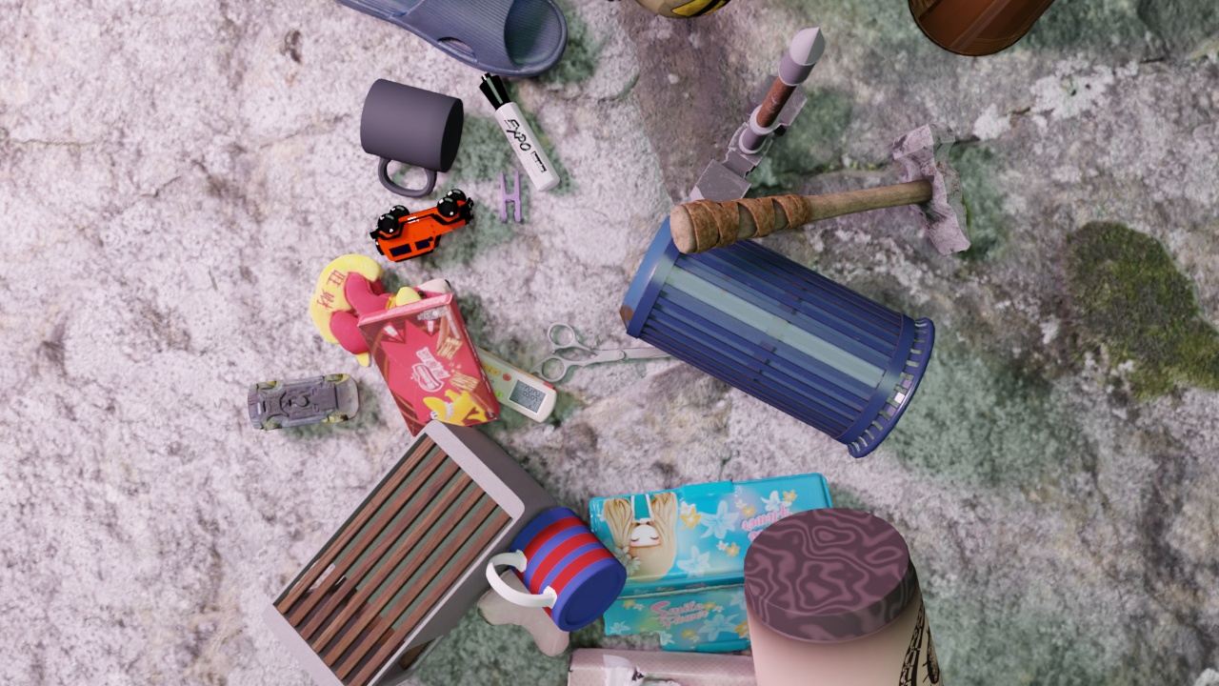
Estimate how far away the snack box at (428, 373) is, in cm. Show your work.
Endpoints: (410, 303), (462, 426)
True size ≈ 12.4 cm
Size in pixels = √((462 - 410)² + (426 - 303)²) = 134 px
Focal length ≈ 870 px
Depth = focal length × true size / size in pixels = 870 × 12.4 / 134 = 80.5 cm
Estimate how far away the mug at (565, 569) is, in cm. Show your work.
Endpoints: (520, 531), (602, 615)
True size ≈ 10.0 cm
Size in pixels = √((602 - 520)² + (615 - 531)²) = 117 px
Depth = focal length × true size / size in pixels = 870 × 10.0 / 117 = 74.4 cm
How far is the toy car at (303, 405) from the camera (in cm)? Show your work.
Endpoints: (247, 407), (358, 395)
True size ≈ 10.9 cm
Size in pixels = √((358 - 247)² + (407 - 395)²) = 112 px
Depth = focal length × true size / size in pixels = 870 × 10.9 / 112 = 84.7 cm
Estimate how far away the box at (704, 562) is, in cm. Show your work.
Endpoints: (588, 504), (833, 504)
True size ≈ 22.9 cm
Size in pixels = 833 - 588 = 245 px
Depth = focal length × true size / size in pixels = 870 × 22.9 / 245 = 81.3 cm
